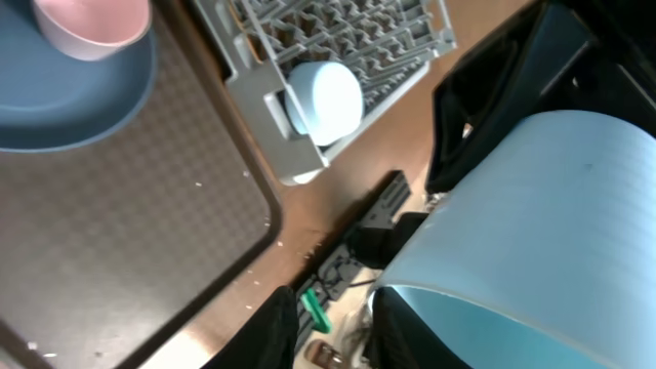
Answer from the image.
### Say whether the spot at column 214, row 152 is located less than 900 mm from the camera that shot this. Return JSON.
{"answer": true}

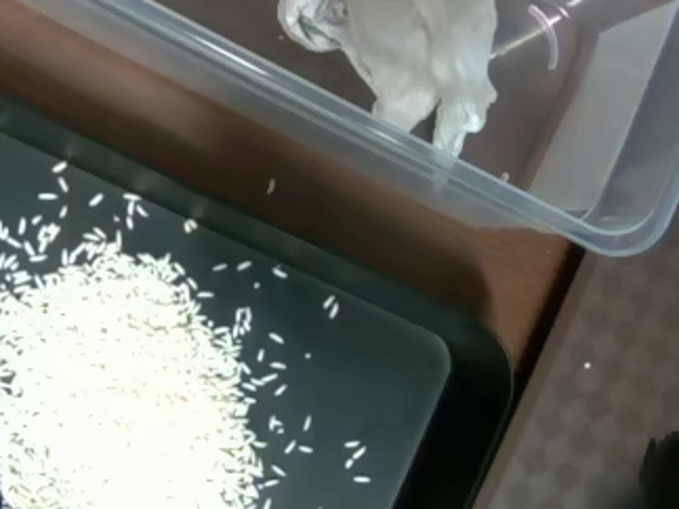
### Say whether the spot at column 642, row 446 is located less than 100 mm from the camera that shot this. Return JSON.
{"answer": false}

